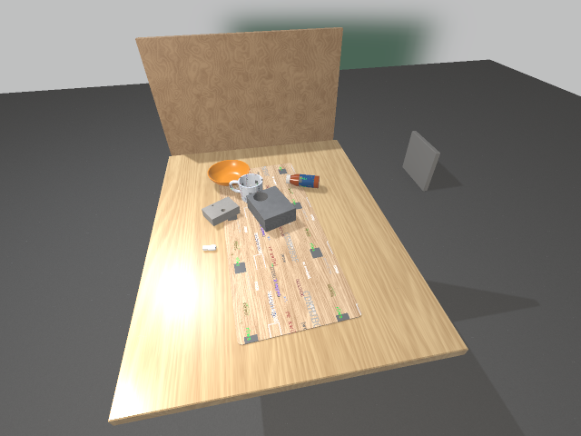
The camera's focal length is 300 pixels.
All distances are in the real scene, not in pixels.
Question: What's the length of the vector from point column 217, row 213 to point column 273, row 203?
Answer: Approximately 17.0 centimetres

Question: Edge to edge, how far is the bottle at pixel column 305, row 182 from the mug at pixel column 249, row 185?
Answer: Approximately 8.7 centimetres

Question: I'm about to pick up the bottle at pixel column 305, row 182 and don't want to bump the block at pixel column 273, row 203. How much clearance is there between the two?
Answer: Approximately 6.9 centimetres

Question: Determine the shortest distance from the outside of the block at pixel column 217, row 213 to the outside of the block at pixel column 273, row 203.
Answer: Approximately 3.0 centimetres

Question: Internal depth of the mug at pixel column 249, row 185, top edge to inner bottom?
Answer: Approximately 6.0 centimetres

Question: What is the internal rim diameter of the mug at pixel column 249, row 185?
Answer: Approximately 7.1 centimetres

